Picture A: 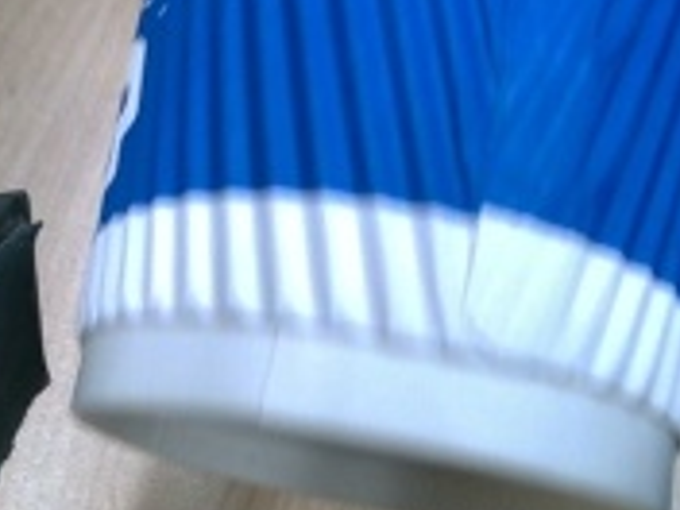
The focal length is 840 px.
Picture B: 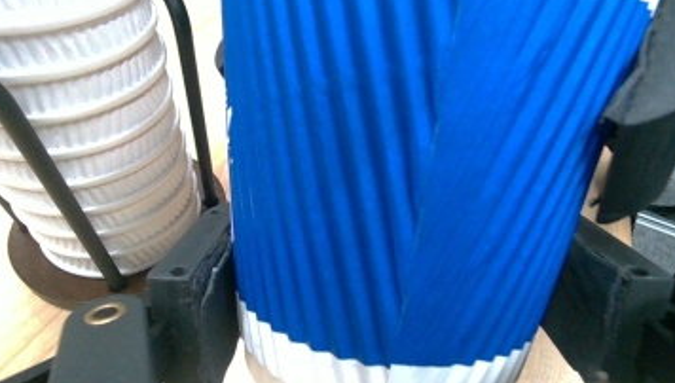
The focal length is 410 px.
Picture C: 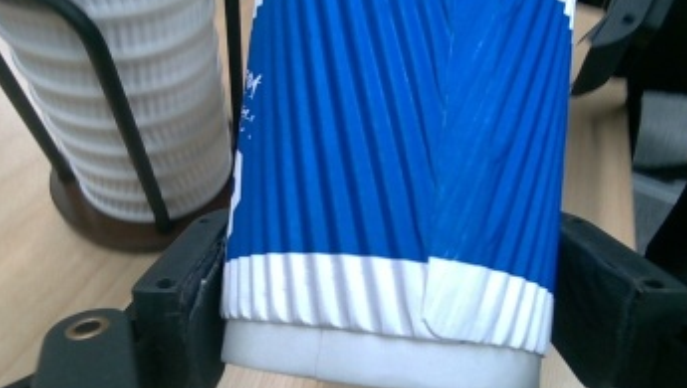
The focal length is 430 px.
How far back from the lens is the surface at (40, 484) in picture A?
15.3 centimetres
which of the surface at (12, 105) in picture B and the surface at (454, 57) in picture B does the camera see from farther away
the surface at (12, 105) in picture B
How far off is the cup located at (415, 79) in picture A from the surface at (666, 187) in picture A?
2.4 centimetres
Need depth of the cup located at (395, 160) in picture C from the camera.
5.8 centimetres
